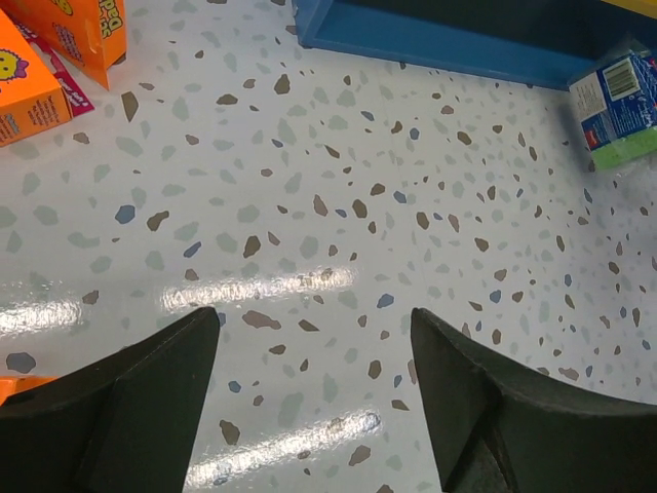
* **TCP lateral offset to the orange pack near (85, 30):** left 6.0 inches
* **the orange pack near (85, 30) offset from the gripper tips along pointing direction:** 7.9 inches
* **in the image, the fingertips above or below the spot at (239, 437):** above
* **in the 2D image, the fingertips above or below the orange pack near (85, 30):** below
